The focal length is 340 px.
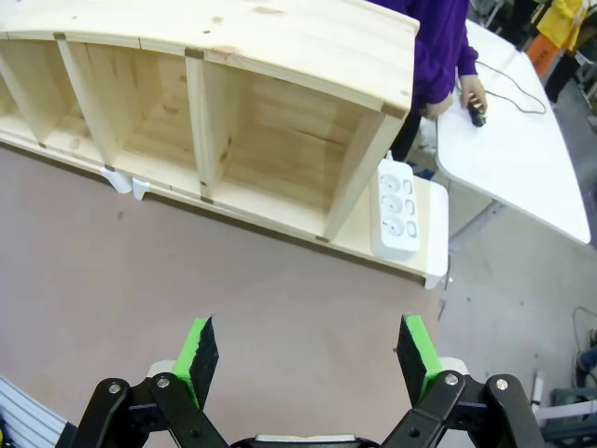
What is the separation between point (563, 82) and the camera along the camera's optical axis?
97.26 inches

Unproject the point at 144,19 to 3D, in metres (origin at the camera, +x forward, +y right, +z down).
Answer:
(0.280, -0.163, -0.223)

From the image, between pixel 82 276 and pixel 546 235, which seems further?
pixel 546 235

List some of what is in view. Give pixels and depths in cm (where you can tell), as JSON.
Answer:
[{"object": "smooth white side table", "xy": [522, 178], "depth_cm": 80.2}, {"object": "cable", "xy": [520, 91]}, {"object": "small round plug", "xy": [478, 118], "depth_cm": 83.8}]

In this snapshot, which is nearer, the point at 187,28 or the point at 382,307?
the point at 187,28

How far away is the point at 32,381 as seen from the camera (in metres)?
0.38

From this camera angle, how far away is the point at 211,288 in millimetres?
511

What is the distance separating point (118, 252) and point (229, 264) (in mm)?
191

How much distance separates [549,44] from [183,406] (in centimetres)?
340.2

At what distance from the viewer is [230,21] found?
0.957 feet

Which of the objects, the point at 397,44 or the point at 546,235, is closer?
the point at 397,44

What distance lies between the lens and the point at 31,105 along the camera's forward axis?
0.43 meters

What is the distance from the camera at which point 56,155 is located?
0.51 metres

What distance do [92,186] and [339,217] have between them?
454 mm

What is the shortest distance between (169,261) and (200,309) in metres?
0.09

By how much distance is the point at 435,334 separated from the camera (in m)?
0.54

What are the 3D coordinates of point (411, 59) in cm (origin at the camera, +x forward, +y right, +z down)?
(31.5, 12.0, -18.3)

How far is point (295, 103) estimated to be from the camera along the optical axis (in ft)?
1.72
